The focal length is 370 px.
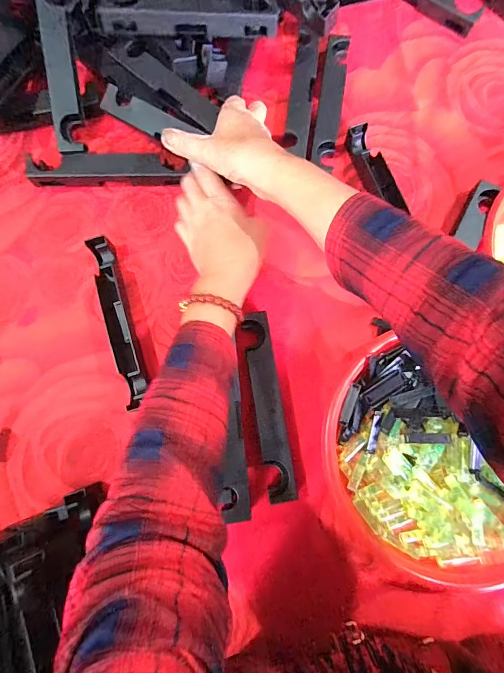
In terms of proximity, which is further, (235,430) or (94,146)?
(94,146)

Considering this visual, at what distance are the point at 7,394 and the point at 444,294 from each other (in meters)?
0.438

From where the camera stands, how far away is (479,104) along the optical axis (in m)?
0.477

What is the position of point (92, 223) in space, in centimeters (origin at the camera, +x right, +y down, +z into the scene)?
(-19.3, -13.7, 44.3)

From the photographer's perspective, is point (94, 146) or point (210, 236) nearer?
point (210, 236)

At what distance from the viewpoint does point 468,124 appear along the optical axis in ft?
1.556

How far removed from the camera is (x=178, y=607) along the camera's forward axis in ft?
0.634

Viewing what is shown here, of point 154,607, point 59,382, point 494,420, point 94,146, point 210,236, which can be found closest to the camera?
point 154,607

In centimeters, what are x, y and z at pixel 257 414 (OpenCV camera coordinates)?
(0.5, 8.0, 38.0)

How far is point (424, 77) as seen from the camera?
0.486m

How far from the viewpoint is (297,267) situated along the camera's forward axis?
431 millimetres

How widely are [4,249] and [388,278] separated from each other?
1.428 ft

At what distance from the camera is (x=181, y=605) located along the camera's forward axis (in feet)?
0.637

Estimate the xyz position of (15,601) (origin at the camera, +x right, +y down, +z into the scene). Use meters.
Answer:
(-0.192, 0.215, 0.297)

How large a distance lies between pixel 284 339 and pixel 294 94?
1.011ft

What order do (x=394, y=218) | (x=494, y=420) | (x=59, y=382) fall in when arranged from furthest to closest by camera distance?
(x=59, y=382) > (x=394, y=218) > (x=494, y=420)

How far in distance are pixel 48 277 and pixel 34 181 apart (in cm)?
12.4

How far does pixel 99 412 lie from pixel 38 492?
99 millimetres

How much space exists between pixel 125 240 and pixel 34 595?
36.0 centimetres

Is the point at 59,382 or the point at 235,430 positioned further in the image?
the point at 59,382

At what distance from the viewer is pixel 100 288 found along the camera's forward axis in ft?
1.315

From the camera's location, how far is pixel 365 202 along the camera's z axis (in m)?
0.291

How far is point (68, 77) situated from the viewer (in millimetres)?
432
